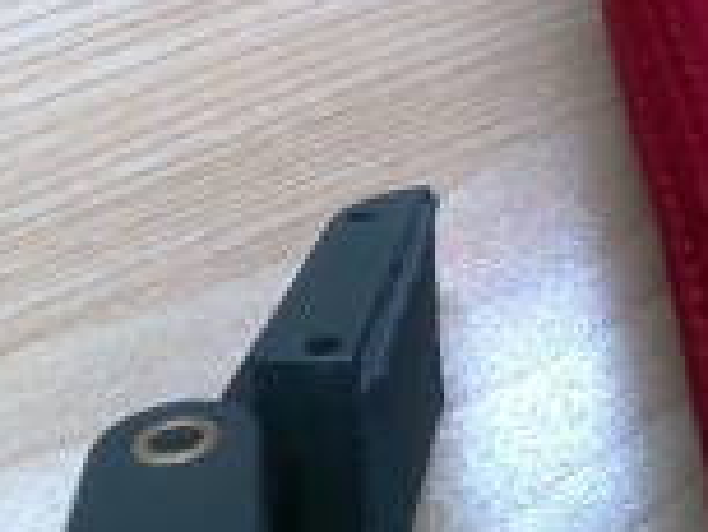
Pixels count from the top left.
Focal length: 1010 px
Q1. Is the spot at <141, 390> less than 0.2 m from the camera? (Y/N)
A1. Y

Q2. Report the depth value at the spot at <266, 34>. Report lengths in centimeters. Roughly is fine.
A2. That's 14 cm.

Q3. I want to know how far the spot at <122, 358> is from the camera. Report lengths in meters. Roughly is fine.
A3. Depth: 0.12 m.

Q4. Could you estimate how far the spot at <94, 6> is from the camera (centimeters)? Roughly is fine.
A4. 15 cm from the camera.

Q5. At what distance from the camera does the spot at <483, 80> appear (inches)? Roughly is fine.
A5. Close to 5 in.

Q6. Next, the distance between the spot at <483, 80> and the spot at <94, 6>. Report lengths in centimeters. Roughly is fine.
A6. About 5 cm apart.

